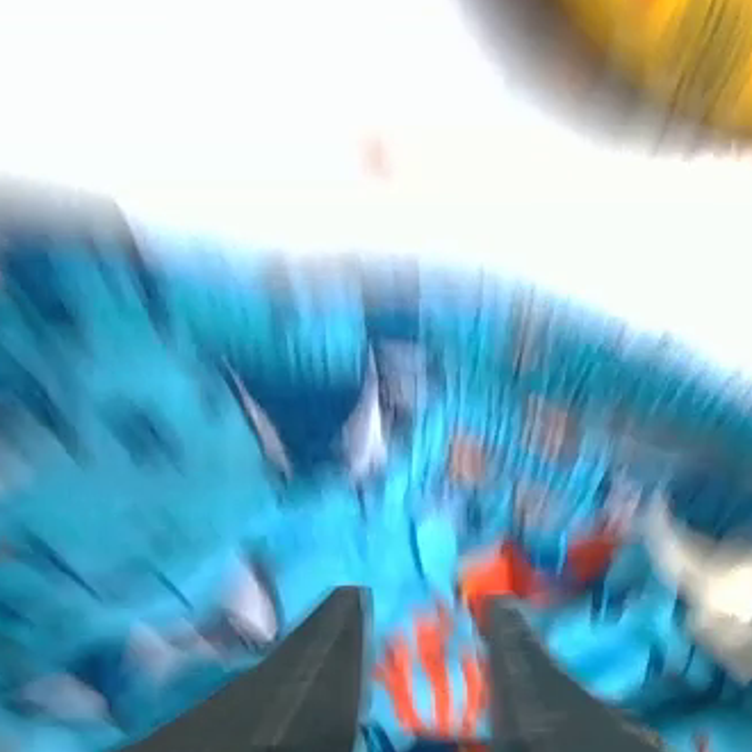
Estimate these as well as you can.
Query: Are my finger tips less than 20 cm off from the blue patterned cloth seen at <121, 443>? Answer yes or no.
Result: Yes.
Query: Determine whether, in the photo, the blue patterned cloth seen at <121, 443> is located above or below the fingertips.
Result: Above.
